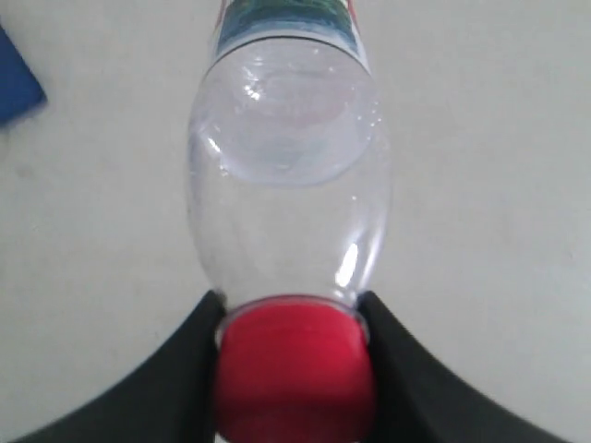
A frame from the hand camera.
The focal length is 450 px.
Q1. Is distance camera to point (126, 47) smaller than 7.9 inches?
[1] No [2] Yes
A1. [1]

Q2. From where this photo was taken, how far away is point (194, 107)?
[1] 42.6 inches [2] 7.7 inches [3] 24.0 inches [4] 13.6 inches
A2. [4]

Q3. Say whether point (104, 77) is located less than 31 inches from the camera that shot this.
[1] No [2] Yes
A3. [2]

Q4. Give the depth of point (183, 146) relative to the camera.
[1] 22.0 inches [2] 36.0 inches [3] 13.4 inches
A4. [3]

